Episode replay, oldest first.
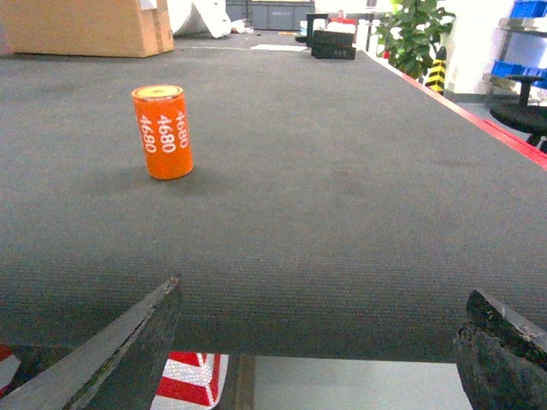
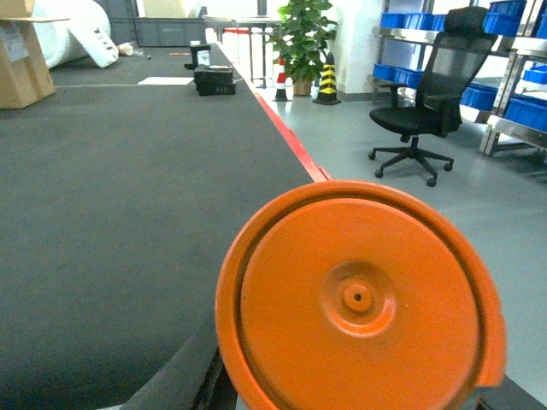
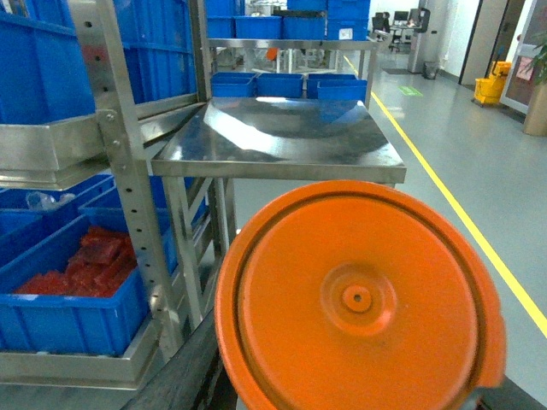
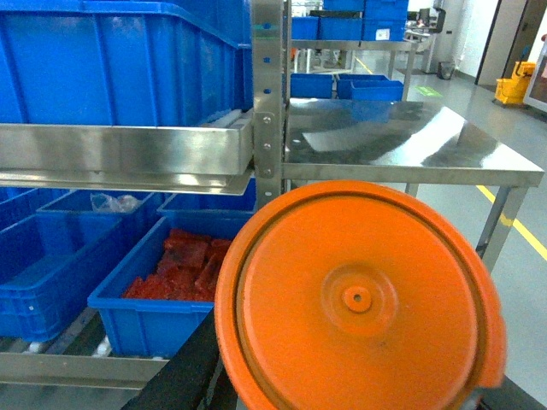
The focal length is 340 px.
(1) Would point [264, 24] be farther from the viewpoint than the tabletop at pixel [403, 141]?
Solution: no
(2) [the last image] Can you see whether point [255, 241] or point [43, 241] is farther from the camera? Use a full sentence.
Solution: Of point [255, 241] and point [43, 241], the more remote from the camera is point [43, 241].
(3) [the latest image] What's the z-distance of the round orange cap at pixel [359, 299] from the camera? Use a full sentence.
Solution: The round orange cap at pixel [359, 299] lies at roughly 6.6 cm from the camera.
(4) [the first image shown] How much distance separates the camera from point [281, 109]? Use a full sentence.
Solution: Along the camera's viewing axis, point [281, 109] is 59.9 cm out.
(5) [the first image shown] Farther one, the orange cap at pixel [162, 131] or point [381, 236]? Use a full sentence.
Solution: Out of the orange cap at pixel [162, 131] and point [381, 236], the one further from the camera is the orange cap at pixel [162, 131].
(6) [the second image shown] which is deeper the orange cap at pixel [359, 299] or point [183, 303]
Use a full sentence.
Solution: Between the orange cap at pixel [359, 299] and point [183, 303], the greater distance from the camera belongs to point [183, 303].
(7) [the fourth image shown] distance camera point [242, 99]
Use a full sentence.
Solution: Point [242, 99] appears at a camera distance of 94.3 cm.
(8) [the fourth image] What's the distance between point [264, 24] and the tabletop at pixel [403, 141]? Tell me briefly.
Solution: Straight-line distance, point [264, 24] to the tabletop at pixel [403, 141]: 49.0 cm.
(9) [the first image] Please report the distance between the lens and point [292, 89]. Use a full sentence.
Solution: The distance from the camera to point [292, 89] is 74.4 cm.
